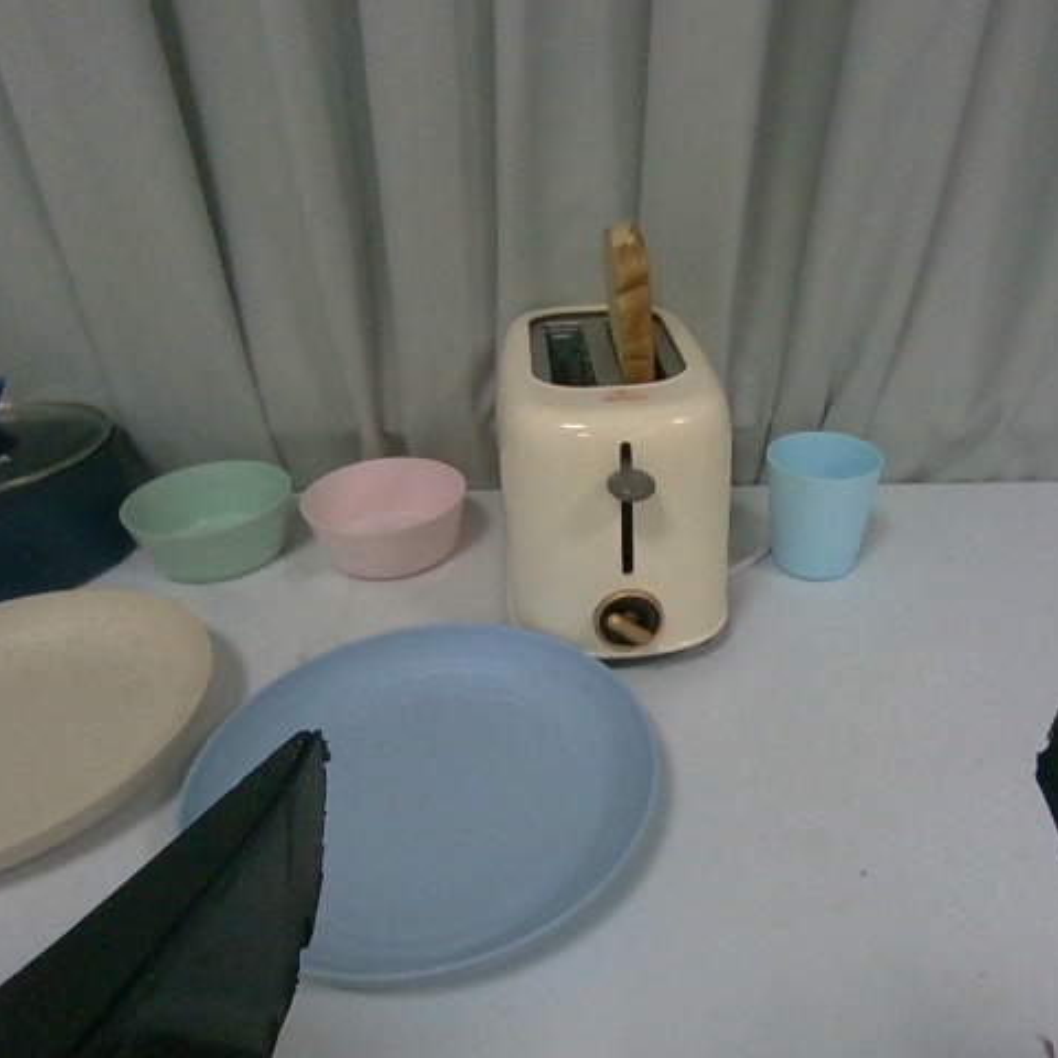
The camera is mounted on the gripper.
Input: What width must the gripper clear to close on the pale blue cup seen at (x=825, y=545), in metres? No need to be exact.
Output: Looks like 0.06 metres.
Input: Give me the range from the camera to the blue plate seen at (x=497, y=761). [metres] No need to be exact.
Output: The camera is 0.46 metres from the blue plate seen at (x=497, y=761).
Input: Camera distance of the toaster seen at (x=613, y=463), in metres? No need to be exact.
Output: I'd estimate 0.45 metres.
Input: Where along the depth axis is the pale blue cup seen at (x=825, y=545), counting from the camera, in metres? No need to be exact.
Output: 0.58 metres.
